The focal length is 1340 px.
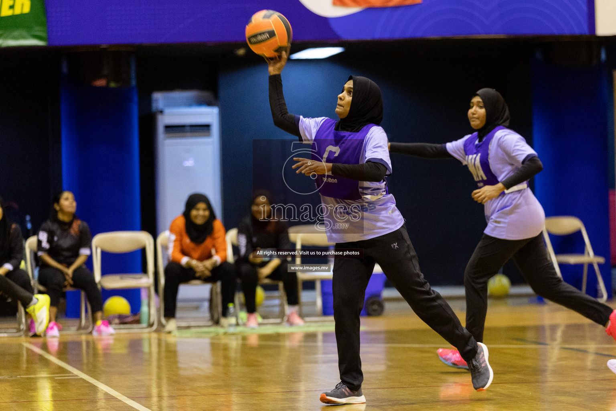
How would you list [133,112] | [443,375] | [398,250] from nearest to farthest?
[398,250], [443,375], [133,112]

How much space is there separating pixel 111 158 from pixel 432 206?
5.57 meters

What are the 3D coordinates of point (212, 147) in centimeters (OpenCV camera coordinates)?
(-136, -83, 1903)

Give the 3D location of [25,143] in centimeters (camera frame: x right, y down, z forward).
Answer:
(-354, -77, 1673)

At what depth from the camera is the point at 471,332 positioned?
7.72 m

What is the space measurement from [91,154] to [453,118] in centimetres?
586

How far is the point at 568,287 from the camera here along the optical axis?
7922 mm

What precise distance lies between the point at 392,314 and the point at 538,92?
381cm

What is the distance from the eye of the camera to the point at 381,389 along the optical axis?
7.14 m

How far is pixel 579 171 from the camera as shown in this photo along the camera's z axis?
16.8m

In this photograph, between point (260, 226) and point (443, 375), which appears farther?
point (260, 226)

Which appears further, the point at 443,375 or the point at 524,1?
the point at 524,1

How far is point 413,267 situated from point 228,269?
705 cm

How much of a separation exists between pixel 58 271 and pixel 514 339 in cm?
480

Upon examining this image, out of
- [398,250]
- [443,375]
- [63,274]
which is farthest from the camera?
[63,274]

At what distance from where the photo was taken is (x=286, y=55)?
22.0ft

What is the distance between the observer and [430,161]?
1972 centimetres

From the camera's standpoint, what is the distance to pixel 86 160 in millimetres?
15805

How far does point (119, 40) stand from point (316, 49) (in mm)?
3200

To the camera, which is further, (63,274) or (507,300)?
(507,300)

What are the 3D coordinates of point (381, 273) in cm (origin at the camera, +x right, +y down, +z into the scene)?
(81, 75, 1462)

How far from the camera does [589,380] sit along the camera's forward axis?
7.44 m

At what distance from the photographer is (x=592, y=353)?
9273 mm
